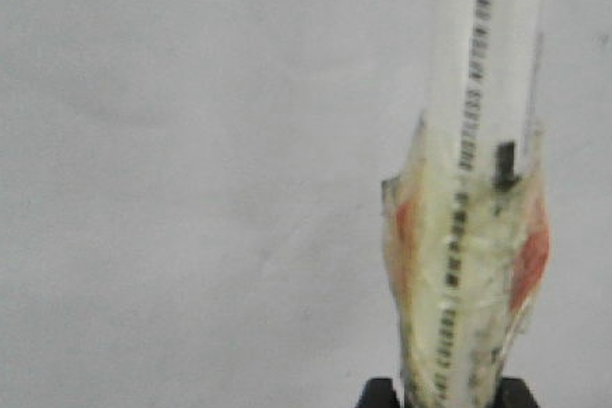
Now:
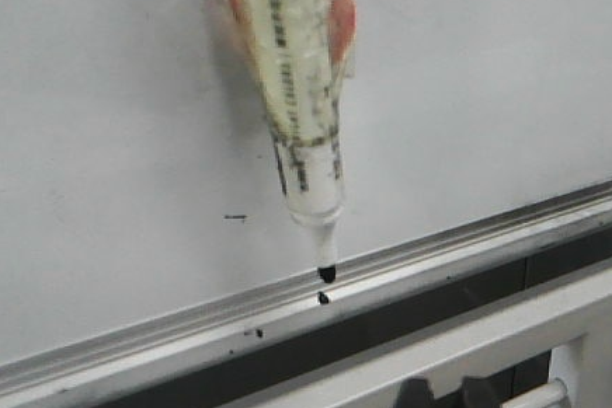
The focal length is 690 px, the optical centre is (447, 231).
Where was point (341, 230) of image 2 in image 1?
out of view
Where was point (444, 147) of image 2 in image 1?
[527, 367]
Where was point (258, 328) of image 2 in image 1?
out of view
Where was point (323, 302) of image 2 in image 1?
out of view
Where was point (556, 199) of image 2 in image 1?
out of view
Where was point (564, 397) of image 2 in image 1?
out of view
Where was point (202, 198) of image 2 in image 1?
out of view
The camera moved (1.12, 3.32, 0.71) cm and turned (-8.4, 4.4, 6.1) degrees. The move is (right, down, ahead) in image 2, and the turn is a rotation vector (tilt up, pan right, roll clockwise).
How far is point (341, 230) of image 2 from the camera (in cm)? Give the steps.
Match in image 1: out of view, so can't triangulate
Depth by eye ≈ 20.2 cm
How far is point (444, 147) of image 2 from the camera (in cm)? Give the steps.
Match in image 1: (527, 367)
Lens distortion: small
Corrected for the turn = (527, 367) rotated by (8.4, -4.4, -6.1) degrees = (481, 258)
Parallax in y = 258 − 147 = 111 px
Pixels from centre = 258 − 231 = 27 px
Depth = (focal length × move down − pixels from centre × move ahead) ÷ parallax = (690 × 3.32 − 27 × 0.71) ÷ 111 = (2290.8 − 19.17) ÷ 111 = 2271.63 ÷ 111 = 20.5 cm
